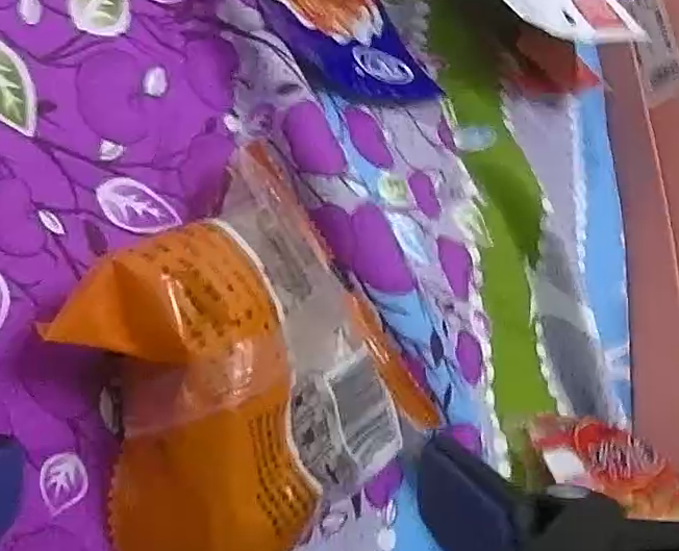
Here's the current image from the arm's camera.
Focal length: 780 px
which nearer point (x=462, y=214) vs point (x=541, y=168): point (x=462, y=214)
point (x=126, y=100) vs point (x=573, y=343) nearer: point (x=126, y=100)
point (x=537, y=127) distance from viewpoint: 37.8 centimetres
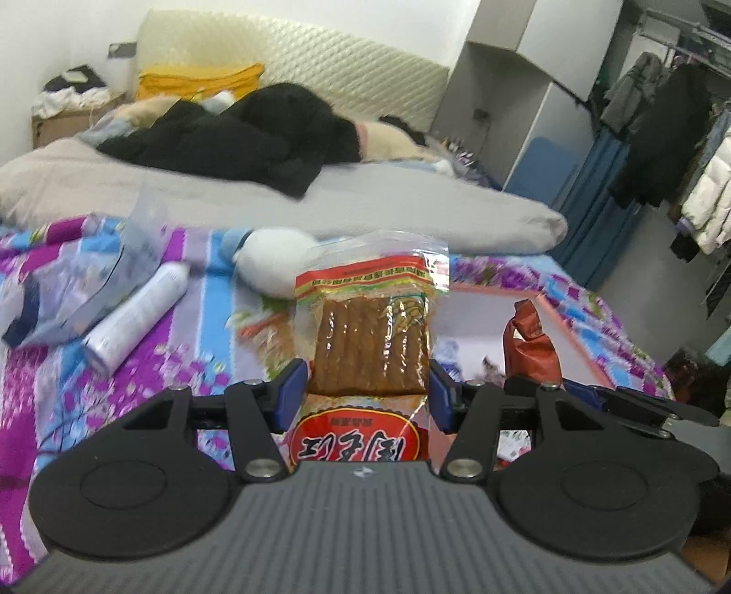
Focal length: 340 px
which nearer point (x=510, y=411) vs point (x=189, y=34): point (x=510, y=411)
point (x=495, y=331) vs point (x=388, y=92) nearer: point (x=495, y=331)
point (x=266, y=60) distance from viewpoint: 146.2 centimetres
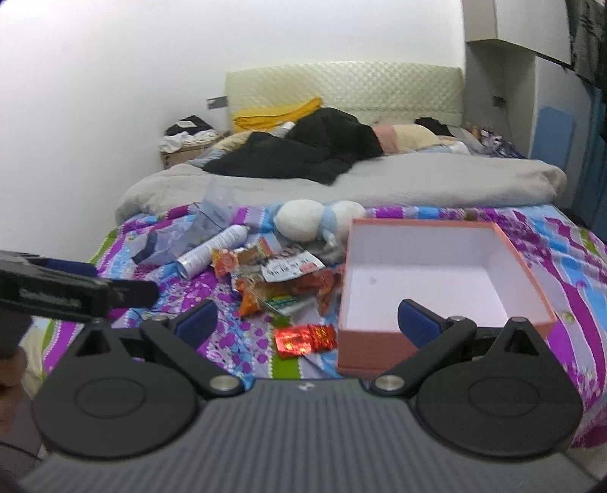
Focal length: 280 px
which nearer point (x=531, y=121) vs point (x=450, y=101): point (x=531, y=121)
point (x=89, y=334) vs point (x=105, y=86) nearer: point (x=89, y=334)
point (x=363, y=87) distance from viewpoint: 182.4 centimetres
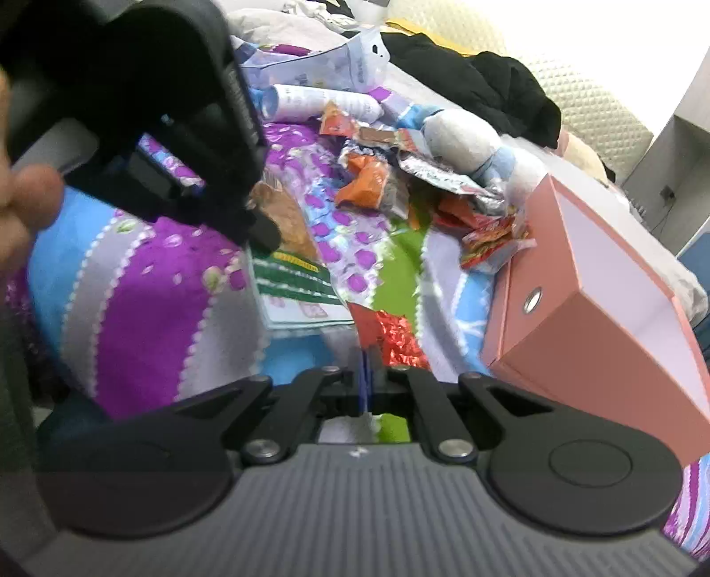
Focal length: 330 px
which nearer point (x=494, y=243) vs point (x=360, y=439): point (x=360, y=439)
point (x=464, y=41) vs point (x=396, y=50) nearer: point (x=396, y=50)
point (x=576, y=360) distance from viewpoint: 20.0 centimetres
